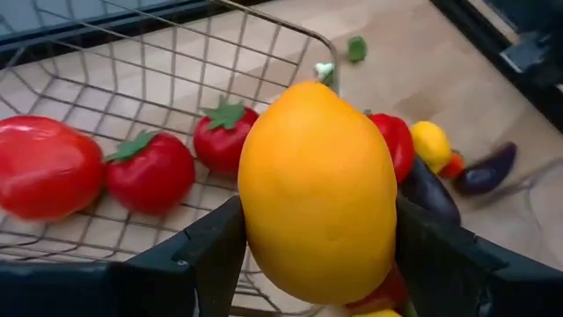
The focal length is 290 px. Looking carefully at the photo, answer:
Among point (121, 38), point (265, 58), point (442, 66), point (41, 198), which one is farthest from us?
point (442, 66)

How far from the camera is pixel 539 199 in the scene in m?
0.435

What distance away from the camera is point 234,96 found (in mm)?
339

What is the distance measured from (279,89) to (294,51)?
0.076m

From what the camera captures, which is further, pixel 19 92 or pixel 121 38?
pixel 121 38

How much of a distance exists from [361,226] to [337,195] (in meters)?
0.012

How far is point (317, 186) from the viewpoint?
78 mm

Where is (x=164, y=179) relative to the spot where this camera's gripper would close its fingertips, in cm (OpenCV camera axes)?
(-10.3, -0.5, 11.0)

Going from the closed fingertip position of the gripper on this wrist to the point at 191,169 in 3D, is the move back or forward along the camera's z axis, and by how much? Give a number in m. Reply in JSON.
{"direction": "forward", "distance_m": 0.135}

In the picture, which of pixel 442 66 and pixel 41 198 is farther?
pixel 442 66

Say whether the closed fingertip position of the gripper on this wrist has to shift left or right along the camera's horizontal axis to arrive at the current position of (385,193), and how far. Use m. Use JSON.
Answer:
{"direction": "right", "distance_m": 0.020}

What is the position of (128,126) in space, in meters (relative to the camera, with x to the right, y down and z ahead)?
(-0.156, -0.035, 0.285)

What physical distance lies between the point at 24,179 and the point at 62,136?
0.039m

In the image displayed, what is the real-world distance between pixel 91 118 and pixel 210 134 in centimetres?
13.0

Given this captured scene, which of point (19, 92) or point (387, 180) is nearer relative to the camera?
point (387, 180)

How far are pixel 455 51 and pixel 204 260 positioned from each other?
627mm

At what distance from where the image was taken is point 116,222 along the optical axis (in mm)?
247

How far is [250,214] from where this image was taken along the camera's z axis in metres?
0.089

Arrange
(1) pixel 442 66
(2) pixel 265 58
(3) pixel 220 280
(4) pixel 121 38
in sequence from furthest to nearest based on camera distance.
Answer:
(1) pixel 442 66, (2) pixel 265 58, (4) pixel 121 38, (3) pixel 220 280

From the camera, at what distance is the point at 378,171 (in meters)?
0.084

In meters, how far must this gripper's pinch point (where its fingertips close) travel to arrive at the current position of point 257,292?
0.183

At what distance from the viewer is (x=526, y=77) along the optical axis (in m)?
0.538

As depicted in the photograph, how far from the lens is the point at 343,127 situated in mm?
85

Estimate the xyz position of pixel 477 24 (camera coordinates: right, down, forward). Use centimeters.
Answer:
(39.6, -28.1, 57.8)

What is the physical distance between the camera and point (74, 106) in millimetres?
277

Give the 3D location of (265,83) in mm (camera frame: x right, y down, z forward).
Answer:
(-24, -99, 361)

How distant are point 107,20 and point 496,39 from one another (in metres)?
0.686
